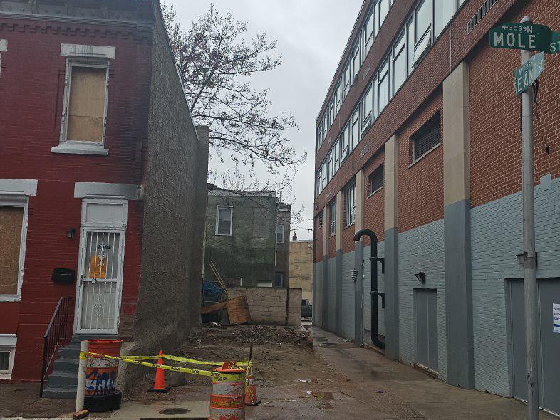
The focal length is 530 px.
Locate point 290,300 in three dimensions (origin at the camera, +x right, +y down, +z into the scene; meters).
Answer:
(0.64, 5.39, 31.32)

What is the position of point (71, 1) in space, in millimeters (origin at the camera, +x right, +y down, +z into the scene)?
(-4508, -4530, 11681)

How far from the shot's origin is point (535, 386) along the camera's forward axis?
4.79 meters

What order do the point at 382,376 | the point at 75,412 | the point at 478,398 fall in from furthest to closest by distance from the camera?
the point at 382,376
the point at 478,398
the point at 75,412

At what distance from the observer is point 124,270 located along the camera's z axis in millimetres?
10987

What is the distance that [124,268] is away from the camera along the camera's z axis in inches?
433

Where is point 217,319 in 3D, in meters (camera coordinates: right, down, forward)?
(-3.34, 5.95, 28.46)

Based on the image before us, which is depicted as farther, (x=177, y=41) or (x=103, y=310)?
(x=177, y=41)

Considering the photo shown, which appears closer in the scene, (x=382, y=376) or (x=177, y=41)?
(x=382, y=376)

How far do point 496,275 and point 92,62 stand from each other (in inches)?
386

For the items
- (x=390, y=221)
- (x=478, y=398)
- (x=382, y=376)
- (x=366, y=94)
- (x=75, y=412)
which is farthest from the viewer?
(x=366, y=94)

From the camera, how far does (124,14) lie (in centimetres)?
1179

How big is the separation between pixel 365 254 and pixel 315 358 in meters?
6.81

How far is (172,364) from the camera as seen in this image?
1303cm

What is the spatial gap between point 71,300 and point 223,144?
1424 centimetres

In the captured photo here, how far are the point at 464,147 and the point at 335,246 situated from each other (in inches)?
765

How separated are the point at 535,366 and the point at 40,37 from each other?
38.0 feet

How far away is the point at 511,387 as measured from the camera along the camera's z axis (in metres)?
9.78

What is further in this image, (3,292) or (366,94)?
(366,94)

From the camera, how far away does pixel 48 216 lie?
11194 millimetres

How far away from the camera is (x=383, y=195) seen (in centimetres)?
1966

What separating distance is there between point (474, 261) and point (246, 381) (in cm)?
574

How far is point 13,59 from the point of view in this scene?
11.7 meters
